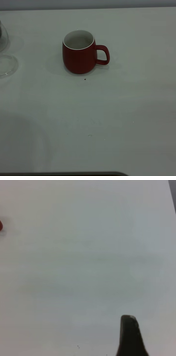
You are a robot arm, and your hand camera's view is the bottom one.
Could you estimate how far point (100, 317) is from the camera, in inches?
About 18.7 in
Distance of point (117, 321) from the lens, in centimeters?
About 47.2 cm
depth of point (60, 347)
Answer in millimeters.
About 446 mm
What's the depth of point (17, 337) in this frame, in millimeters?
About 456 mm
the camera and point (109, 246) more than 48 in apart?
Nope
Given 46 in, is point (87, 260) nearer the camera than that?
Yep
